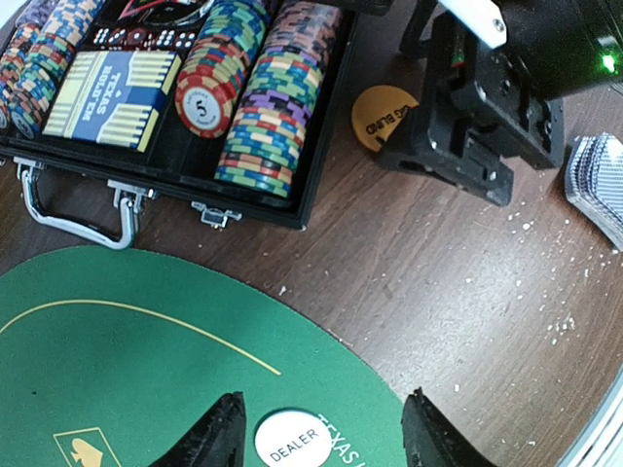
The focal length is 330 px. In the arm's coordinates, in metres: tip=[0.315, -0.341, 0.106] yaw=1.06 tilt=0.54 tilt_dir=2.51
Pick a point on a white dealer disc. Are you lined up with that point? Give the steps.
White dealer disc: pixel (293, 438)
Going straight down, the gripper lands at: (314, 348)
Offset right in the picture ≈ -0.014 m
Offset up in the picture ≈ -0.061 m
Picture right, in the arm's axes = (cos(yaw), sin(yaw)) = (cos(1.06), sin(1.06)) = (0.489, 0.872)
Picture up, in the arm's axes = (-sin(yaw), cos(yaw)) = (-0.872, 0.489)
Move = offset right * picture right + offset up * picture up = -0.014 * (0.489, 0.872) + (-0.061) * (-0.872, 0.489) = (0.046, -0.042) m
Goal = tip + move = (0.315, -0.341) + (0.046, -0.042) = (0.361, -0.383) m
Length of the move = sqrt(0.046^2 + (-0.042)^2) = 0.062 m
Lined up (within 0.02 m)? 0.062 >= 0.02, so no
